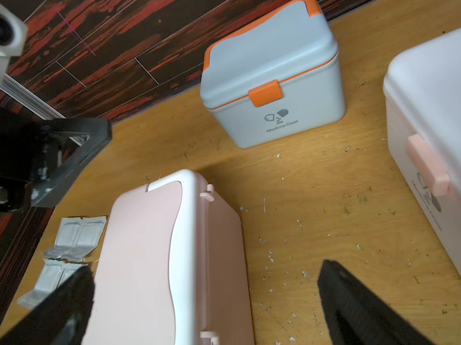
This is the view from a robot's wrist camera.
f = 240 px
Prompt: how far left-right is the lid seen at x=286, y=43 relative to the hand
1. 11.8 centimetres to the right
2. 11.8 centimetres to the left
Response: 1

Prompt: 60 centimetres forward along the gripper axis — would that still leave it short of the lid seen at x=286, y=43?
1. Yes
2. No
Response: 2

